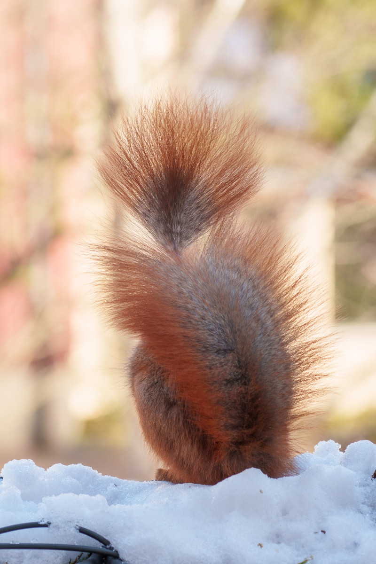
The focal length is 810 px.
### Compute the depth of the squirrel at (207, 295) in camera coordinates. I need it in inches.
Roughly 17.6 in

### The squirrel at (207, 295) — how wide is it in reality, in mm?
Roughly 115 mm

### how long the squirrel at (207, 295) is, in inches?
Roughly 8.7 in

